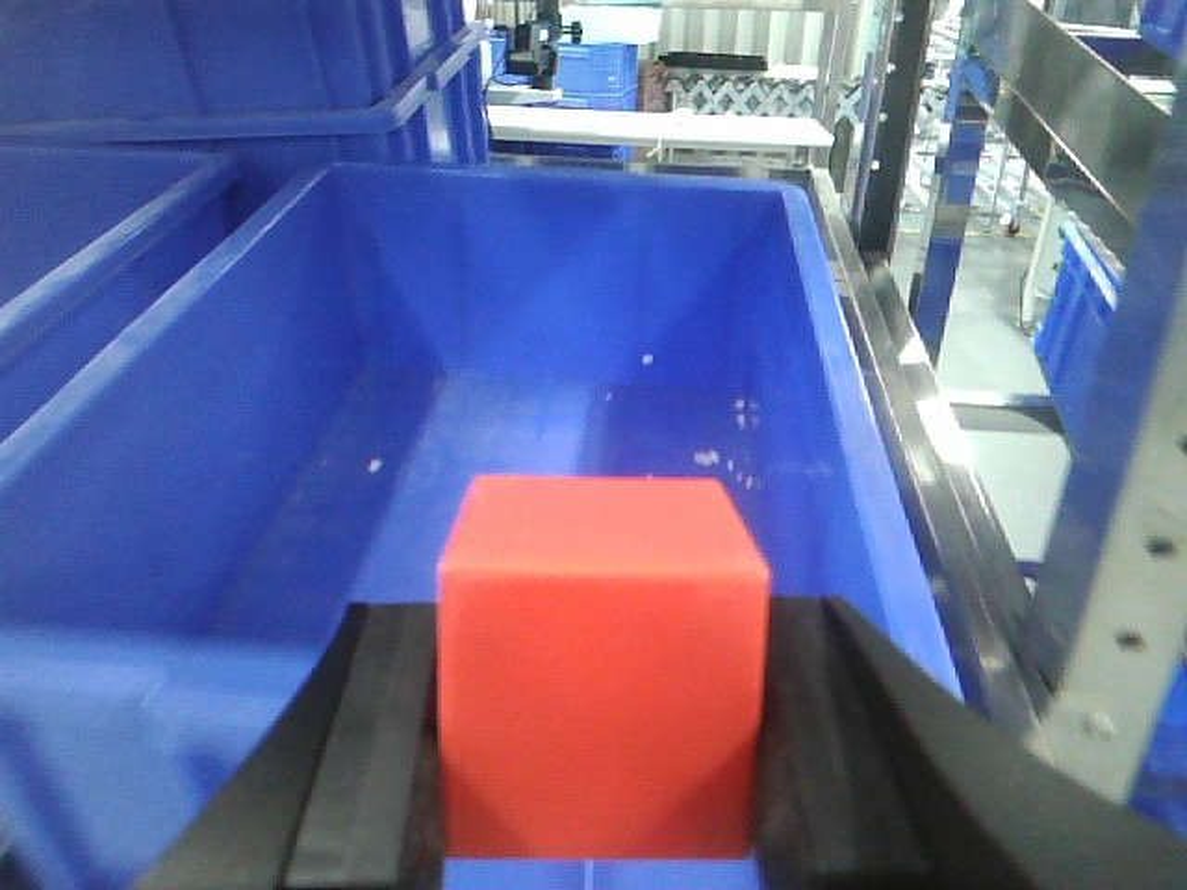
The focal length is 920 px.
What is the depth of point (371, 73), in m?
0.677
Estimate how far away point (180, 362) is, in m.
0.476
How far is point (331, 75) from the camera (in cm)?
65.4
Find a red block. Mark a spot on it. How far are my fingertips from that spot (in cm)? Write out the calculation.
Where the fingertips would meet: at (595, 643), depth ≈ 12.0 cm
Red block: at (603, 659), depth ≈ 9.3 cm
Forward = object depth − fingertip depth = 9.3 − 12.0 = -2.7 cm
Right of the fingertips ≈ 0.1 cm
Down from the fingertips ≈ -0.5 cm
Straight-line distance = √(forward² + right² + down²) = √((-2.7)² + 0.1² + (-0.5)²) = 2.7 cm
